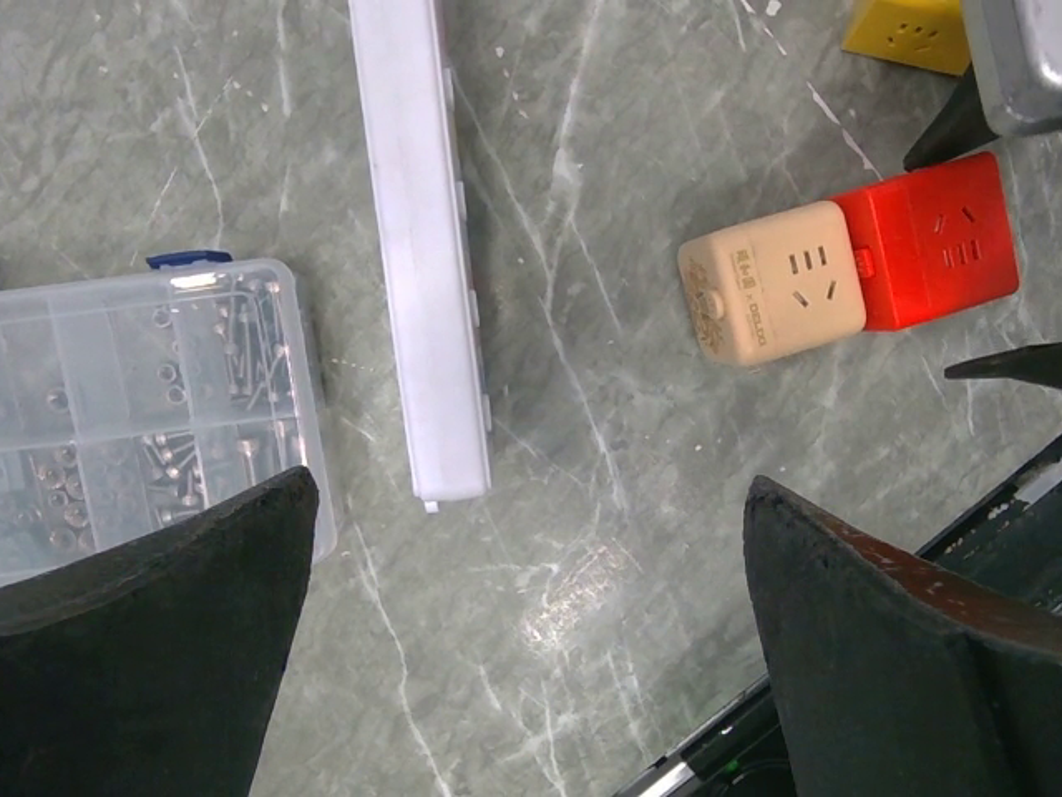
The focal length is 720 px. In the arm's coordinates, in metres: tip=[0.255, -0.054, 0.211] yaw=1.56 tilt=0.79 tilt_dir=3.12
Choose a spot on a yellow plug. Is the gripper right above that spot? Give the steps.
Yellow plug: at (910, 32)
Spot straight below the gripper: (541, 398)
Error right in the image ≈ 0.154 m
Error up in the image ≈ 0.161 m
Image right, in the arm's axes = (cos(yaw), sin(yaw)) = (cos(1.56), sin(1.56)) = (0.011, 1.000)
Image up, in the arm's axes = (-sin(yaw), cos(yaw)) = (-1.000, 0.011)
Move = error right × image right + error up × image up = 0.154 × (0.011, 1.000) + 0.161 × (-1.000, 0.011) = (-0.159, 0.156) m
New position = tip + move = (0.255, -0.054) + (-0.159, 0.156) = (0.096, 0.102) m
Distance to move = √((-0.159)² + 0.156²) = 0.223 m
Lined up (within 0.02 m)? 0.223 ≥ 0.02, so no
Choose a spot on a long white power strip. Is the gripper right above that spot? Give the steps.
Long white power strip: at (397, 32)
Spot straight below the gripper: (541, 398)
Error right in the image ≈ -0.051 m
Error up in the image ≈ 0.138 m
Image right, in the arm's axes = (cos(yaw), sin(yaw)) = (cos(1.56), sin(1.56)) = (0.011, 1.000)
Image up, in the arm's axes = (-sin(yaw), cos(yaw)) = (-1.000, 0.011)
Move = error right × image right + error up × image up = -0.051 × (0.011, 1.000) + 0.138 × (-1.000, 0.011) = (-0.139, -0.049) m
New position = tip + move = (0.255, -0.054) + (-0.139, -0.049) = (0.116, -0.103) m
Distance to move = √((-0.139)² + (-0.049)²) = 0.147 m
Lined up (within 0.02 m)? 0.147 ≥ 0.02, so no
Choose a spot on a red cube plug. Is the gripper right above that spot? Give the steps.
Red cube plug: at (930, 223)
Spot straight below the gripper: (541, 398)
Error right in the image ≈ 0.154 m
Error up in the image ≈ 0.078 m
Image right, in the arm's axes = (cos(yaw), sin(yaw)) = (cos(1.56), sin(1.56)) = (0.011, 1.000)
Image up, in the arm's axes = (-sin(yaw), cos(yaw)) = (-1.000, 0.011)
Move = error right × image right + error up × image up = 0.154 × (0.011, 1.000) + 0.078 × (-1.000, 0.011) = (-0.076, 0.155) m
New position = tip + move = (0.255, -0.054) + (-0.076, 0.155) = (0.179, 0.101) m
Distance to move = √((-0.076)² + 0.155²) = 0.173 m
Lined up (within 0.02 m)? 0.173 ≥ 0.02, so no
